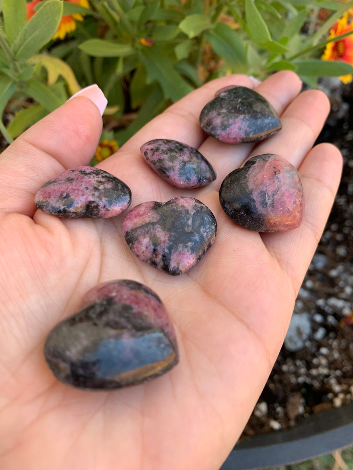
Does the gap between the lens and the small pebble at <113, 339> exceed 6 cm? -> yes
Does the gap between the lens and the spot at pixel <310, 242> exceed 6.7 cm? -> yes
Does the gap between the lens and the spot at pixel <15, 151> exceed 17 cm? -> no
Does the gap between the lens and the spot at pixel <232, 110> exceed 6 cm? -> yes
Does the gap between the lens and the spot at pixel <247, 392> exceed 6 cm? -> yes
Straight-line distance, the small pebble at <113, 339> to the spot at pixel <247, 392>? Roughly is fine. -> 1 in
